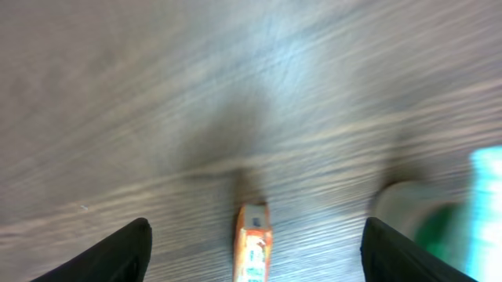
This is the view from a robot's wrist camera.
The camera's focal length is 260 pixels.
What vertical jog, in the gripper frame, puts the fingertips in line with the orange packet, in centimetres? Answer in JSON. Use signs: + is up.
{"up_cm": -6.7}
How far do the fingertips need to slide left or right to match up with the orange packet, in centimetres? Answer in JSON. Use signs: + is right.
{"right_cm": 0.2}
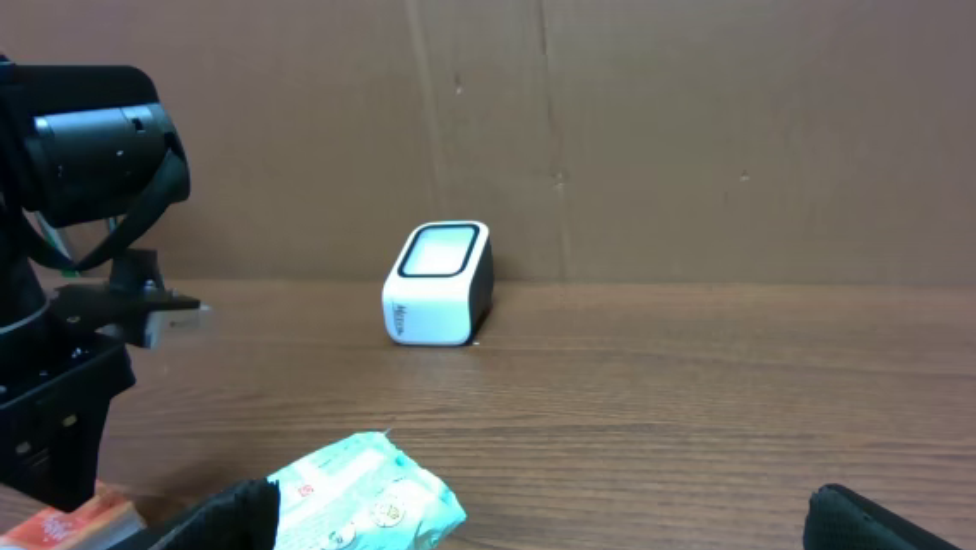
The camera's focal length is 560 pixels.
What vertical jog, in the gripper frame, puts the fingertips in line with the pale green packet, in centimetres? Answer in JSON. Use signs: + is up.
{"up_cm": -9.3}
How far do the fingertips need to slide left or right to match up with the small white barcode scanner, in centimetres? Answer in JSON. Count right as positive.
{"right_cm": -10.0}
